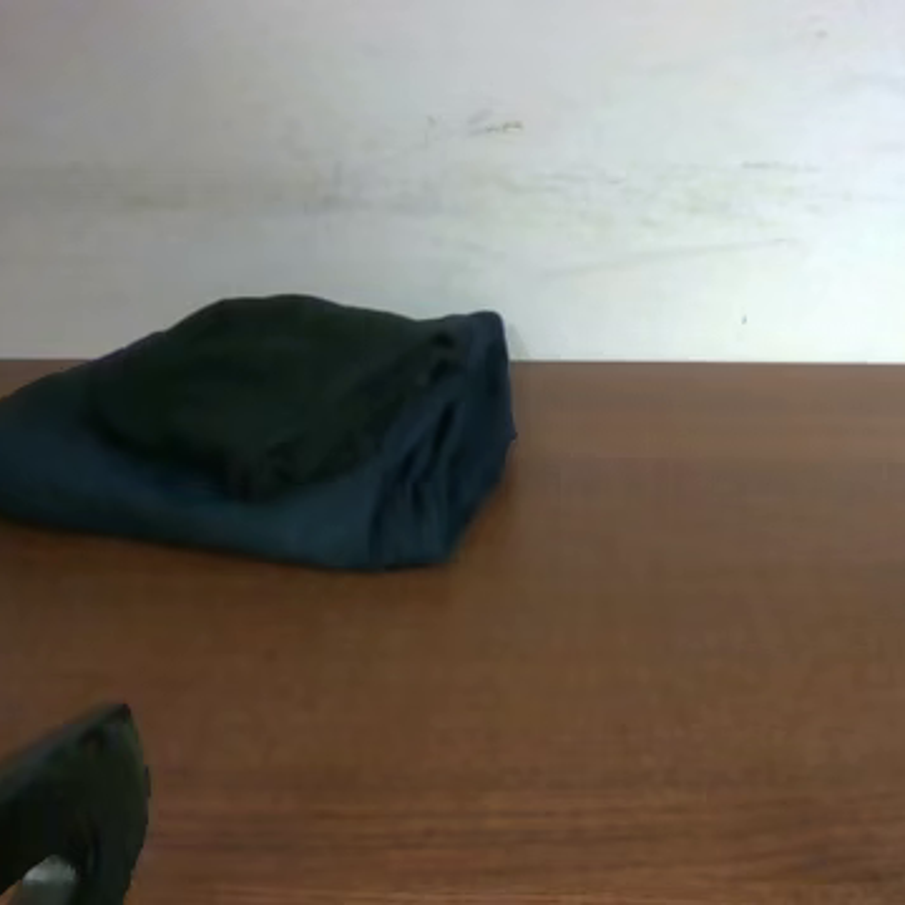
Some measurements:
**Question:** Check the distance from my fingertips to the navy garment at pixel (33, 463). Round it.
**Answer:** 41 cm

